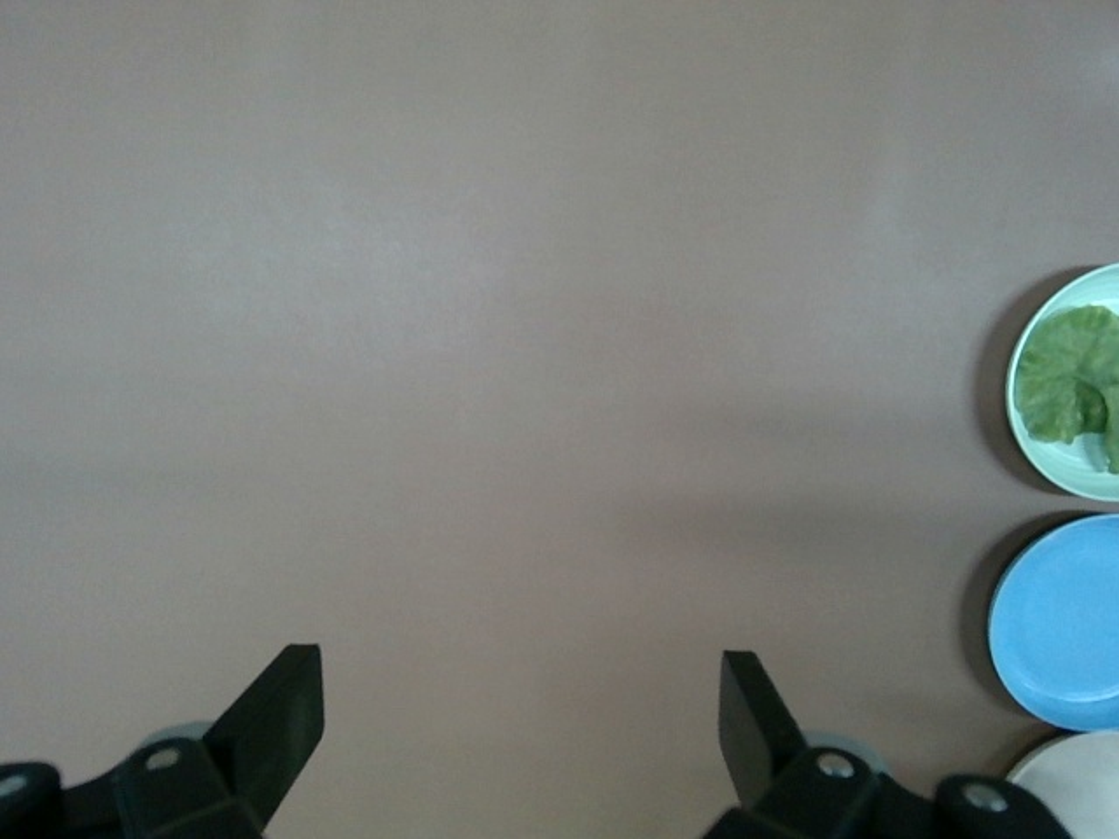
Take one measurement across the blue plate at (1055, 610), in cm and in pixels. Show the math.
True span ≈ 17.7 cm
Opposite edges: (1053, 530), (1053, 724)
Apparent span = 724 − 530 = 194 px
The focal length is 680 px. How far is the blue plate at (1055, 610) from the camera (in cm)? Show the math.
Depth = focal length × true span / apparent span = 680 × 17.7 / 194 = 62.0 cm
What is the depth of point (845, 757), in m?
0.106
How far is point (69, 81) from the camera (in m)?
0.556
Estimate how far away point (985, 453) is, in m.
0.590
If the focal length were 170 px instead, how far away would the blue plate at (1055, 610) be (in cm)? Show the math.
Depth = focal length × true span / apparent span = 170 × 17.7 / 194 = 15.5 cm
